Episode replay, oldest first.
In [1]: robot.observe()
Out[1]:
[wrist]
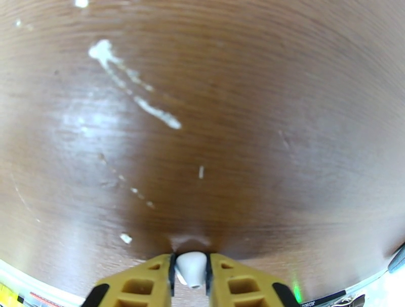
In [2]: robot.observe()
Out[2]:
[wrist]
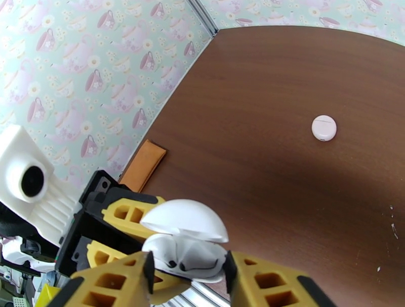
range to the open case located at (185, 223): 9.8 centimetres
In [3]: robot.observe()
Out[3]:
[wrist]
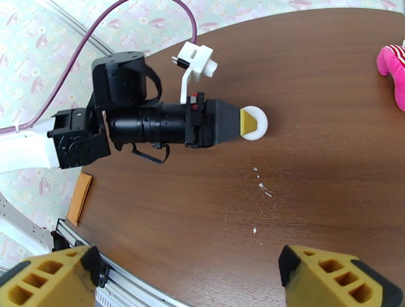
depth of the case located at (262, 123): 29.2 centimetres
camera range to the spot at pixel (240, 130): 26.6 centimetres
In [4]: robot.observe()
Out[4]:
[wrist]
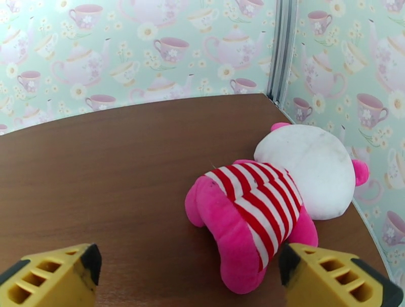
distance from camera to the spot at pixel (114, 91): 41.3 centimetres
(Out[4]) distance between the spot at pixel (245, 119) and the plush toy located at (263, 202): 24.3 centimetres
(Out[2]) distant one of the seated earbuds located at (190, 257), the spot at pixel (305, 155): The spot at pixel (305, 155)
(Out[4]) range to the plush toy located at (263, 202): 14.5 centimetres
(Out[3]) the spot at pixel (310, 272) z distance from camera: 6.3 centimetres
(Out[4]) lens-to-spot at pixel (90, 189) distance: 24.5 centimetres
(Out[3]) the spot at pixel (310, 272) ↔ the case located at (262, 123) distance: 25.2 centimetres
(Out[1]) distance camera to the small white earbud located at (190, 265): 8.1 centimetres
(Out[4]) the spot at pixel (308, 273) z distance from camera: 6.5 centimetres
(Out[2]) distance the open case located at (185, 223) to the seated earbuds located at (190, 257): 1.7 centimetres
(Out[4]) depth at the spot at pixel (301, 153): 18.3 centimetres
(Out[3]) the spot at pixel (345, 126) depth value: 26.3 centimetres
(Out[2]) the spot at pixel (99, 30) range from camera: 48.5 centimetres
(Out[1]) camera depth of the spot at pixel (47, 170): 6.0 centimetres
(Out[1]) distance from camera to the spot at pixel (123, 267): 9.8 centimetres
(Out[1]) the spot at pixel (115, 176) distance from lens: 6.1 centimetres
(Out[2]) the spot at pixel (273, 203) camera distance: 33.0 centimetres
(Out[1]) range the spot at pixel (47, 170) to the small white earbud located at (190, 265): 6.8 centimetres
